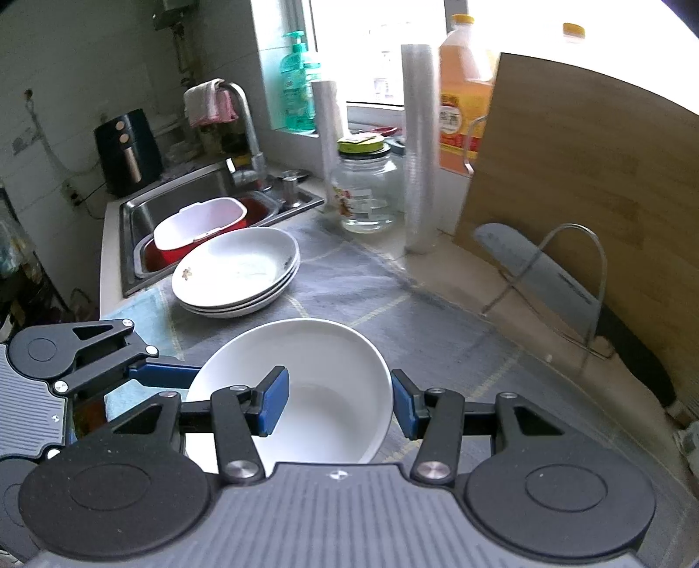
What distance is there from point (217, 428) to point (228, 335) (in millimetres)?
319

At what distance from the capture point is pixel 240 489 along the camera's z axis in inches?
1.97

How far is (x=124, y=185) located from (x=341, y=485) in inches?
49.74

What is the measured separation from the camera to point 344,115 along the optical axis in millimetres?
505

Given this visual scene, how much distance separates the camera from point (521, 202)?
295mm

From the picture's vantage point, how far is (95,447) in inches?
2.07

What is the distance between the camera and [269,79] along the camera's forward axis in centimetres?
72.3

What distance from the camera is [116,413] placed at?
296mm

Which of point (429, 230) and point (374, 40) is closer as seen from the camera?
point (429, 230)

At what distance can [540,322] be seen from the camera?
338mm

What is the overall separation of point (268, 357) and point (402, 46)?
37.0 cm

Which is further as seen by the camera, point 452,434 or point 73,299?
point 73,299

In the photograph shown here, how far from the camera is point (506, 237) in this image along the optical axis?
1.031ft

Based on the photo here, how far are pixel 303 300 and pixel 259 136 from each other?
0.743 metres

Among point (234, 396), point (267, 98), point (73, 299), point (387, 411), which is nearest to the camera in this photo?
point (234, 396)

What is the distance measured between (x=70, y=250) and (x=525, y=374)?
6.972 ft

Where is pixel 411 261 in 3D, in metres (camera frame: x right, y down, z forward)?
(0.104, -0.057, 0.453)

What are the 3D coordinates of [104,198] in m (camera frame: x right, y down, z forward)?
(-1.266, -0.563, 1.359)

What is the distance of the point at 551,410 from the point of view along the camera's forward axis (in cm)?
25.2

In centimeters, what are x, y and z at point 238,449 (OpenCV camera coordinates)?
(-2.2, 3.2, 6.3)

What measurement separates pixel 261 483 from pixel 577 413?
323 millimetres

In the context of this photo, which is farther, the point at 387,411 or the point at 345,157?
the point at 345,157

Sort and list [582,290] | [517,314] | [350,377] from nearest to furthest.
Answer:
1. [350,377]
2. [582,290]
3. [517,314]
